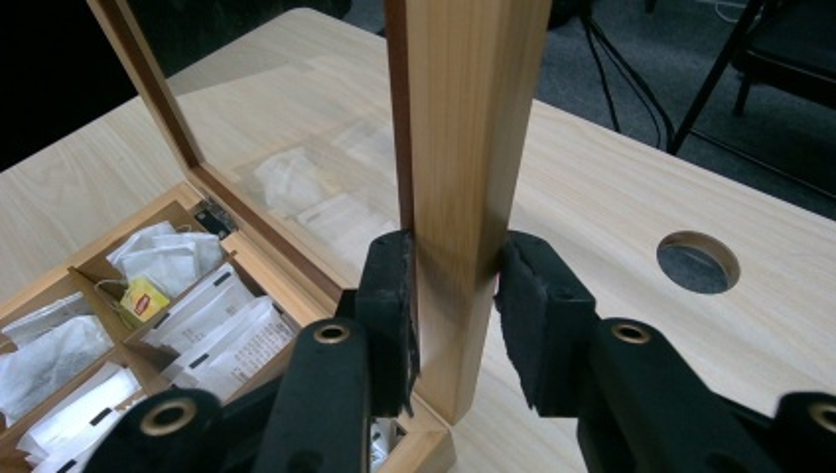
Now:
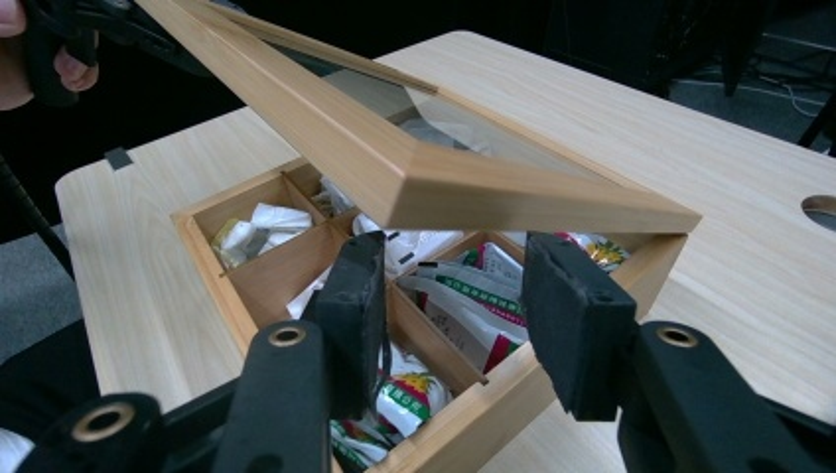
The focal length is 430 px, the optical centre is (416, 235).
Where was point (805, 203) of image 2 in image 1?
[664, 242]
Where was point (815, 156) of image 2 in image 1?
[681, 168]
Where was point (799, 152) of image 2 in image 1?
[664, 163]
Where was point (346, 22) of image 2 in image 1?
out of view
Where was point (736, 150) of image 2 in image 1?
[594, 168]
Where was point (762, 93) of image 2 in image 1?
[686, 1]
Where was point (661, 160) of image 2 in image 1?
hidden
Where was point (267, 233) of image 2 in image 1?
out of view
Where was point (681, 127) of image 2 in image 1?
[536, 137]
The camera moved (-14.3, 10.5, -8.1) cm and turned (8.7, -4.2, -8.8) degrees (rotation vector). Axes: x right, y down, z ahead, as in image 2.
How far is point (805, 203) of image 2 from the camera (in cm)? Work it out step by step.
Match in image 1: (664, 242)
Lens distortion: small
Corrected for the turn = (664, 242) rotated by (-8.7, 4.2, 8.8) degrees = (704, 353)
Shift in y = 353 − 203 = 150 px
Pixels from centre = 353 − 235 = 118 px
Depth = (focal length × move down − pixels from centre × move ahead) / shift = (430 × 10.5 − 118 × (-8.1)) / 150 = (4515 − (-955.8)) / 150 = 5470.8 / 150 = 36.5 cm
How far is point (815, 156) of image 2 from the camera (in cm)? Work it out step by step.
Match in image 1: (681, 168)
Lens distortion: small
Corrected for the turn = (681, 168) rotated by (-8.7, 4.2, 8.8) degrees = (728, 277)
Shift in y = 277 − 156 = 121 px
Pixels from centre = 277 − 235 = 42 px
Depth = (focal length × move down − pixels from centre × move ahead) / shift = (430 × 10.5 − 42 × (-8.1)) / 121 = (4515 − (-340.2)) / 121 = 4855.2 / 121 = 40.1 cm
